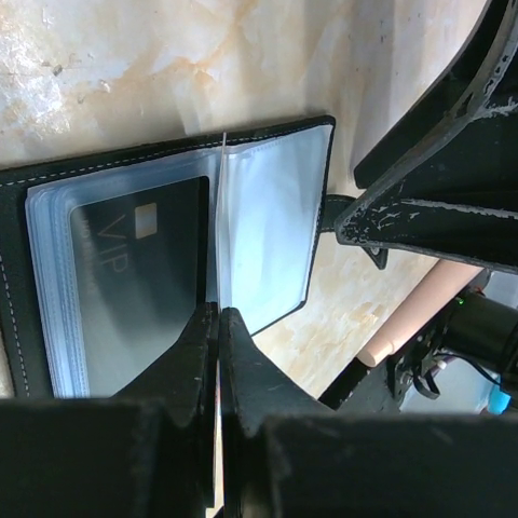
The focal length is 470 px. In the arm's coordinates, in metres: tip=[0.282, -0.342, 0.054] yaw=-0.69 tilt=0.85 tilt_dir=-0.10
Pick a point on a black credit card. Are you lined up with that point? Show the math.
Black credit card: at (140, 231)
Going straight down, the gripper lands at: (159, 286)
Gap right in the picture ≈ -0.006 m
Gap up in the picture ≈ 0.023 m
Picture right, in the arm's axes = (cos(yaw), sin(yaw)) = (cos(-0.69), sin(-0.69)) = (0.771, -0.637)
Picture up, in the arm's axes = (-sin(yaw), cos(yaw)) = (0.637, 0.771)
Move = gap right · picture right + gap up · picture up = -0.006 · (0.771, -0.637) + 0.023 · (0.637, 0.771) = (0.010, 0.022) m
New position = tip + move = (0.282, -0.342) + (0.010, 0.022) = (0.292, -0.320) m
Distance to move = √(0.010² + 0.022²) = 0.024 m
Lined up (within 0.02 m)? 0.024 ≥ 0.02, so no
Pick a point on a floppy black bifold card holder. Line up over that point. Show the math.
Floppy black bifold card holder: at (268, 159)
Going straight down, the gripper lands at: (159, 286)
Gap right in the picture ≈ 0.052 m
Gap up in the picture ≈ 0.039 m
Picture right, in the arm's axes = (cos(yaw), sin(yaw)) = (cos(-0.69), sin(-0.69)) = (0.771, -0.637)
Picture up, in the arm's axes = (-sin(yaw), cos(yaw)) = (0.637, 0.771)
Move = gap right · picture right + gap up · picture up = 0.052 · (0.771, -0.637) + 0.039 · (0.637, 0.771) = (0.065, -0.003) m
New position = tip + move = (0.282, -0.342) + (0.065, -0.003) = (0.347, -0.345) m
Distance to move = √(0.065² + (-0.003)²) = 0.065 m
Lined up before the move (within 0.02 m)? 0.065 ≥ 0.02, so no
